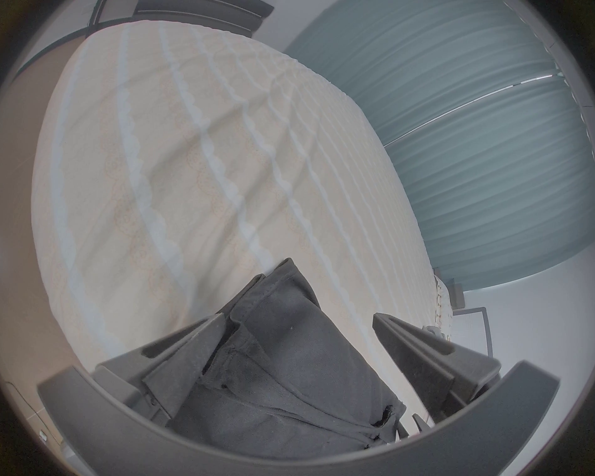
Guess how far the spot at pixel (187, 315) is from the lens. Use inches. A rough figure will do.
4 inches from the camera.
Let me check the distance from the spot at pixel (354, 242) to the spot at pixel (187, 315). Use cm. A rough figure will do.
About 27 centimeters.
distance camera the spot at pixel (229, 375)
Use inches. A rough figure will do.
4 inches, roughly.
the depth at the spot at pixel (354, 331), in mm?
Approximately 226 millimeters.
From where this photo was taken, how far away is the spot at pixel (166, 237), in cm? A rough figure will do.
11 centimeters or so.
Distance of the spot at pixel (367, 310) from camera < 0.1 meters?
Nope.
